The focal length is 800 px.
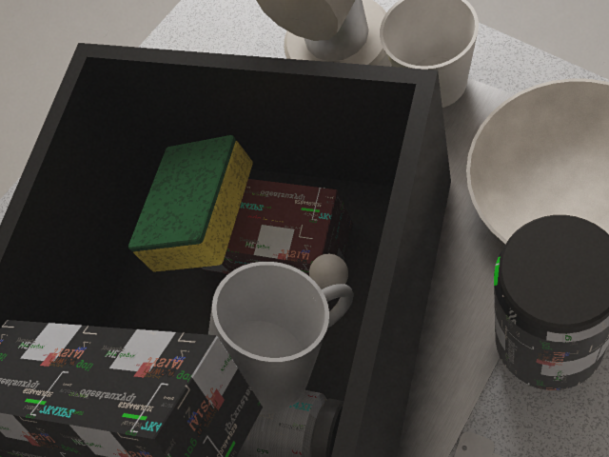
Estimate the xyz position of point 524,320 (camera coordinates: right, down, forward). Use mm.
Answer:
(142, 59, 510)

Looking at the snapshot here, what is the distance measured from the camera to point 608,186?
683 millimetres

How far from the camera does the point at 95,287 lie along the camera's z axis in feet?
2.340

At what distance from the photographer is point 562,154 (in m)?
0.705

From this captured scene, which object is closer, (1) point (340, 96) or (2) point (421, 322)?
(1) point (340, 96)

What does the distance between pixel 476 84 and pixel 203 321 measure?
341 millimetres

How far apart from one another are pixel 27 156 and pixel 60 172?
109.4cm

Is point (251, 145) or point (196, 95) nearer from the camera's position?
point (196, 95)

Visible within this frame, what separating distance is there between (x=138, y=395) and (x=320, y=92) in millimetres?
272

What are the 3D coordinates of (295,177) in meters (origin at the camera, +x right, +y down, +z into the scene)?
(-0.009, -0.048, 0.758)

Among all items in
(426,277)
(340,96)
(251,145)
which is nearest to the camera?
(340,96)

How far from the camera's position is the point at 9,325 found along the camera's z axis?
58.9cm

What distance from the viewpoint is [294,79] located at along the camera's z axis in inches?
23.93

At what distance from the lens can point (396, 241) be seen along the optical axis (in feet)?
1.718

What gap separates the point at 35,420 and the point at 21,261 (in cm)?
15.7

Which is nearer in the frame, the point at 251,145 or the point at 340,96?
the point at 340,96

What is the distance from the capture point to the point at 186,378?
1.532ft

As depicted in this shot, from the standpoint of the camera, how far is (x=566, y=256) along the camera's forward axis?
1.674 feet

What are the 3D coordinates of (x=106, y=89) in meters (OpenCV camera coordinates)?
(-0.170, -0.120, 0.687)

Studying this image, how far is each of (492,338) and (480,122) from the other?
21.0cm

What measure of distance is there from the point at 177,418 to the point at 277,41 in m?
0.494

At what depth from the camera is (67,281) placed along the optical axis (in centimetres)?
67.0

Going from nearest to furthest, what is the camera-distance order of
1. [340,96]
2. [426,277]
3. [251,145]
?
[340,96], [426,277], [251,145]
